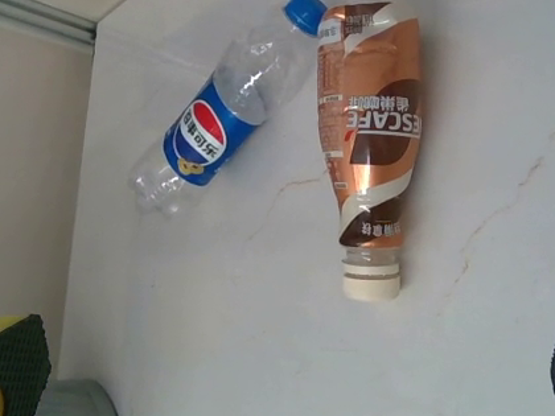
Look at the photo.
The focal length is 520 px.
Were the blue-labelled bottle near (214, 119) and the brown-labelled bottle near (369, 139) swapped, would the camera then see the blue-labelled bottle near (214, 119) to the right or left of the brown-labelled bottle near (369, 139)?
right
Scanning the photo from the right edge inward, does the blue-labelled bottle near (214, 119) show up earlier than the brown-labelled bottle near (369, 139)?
no
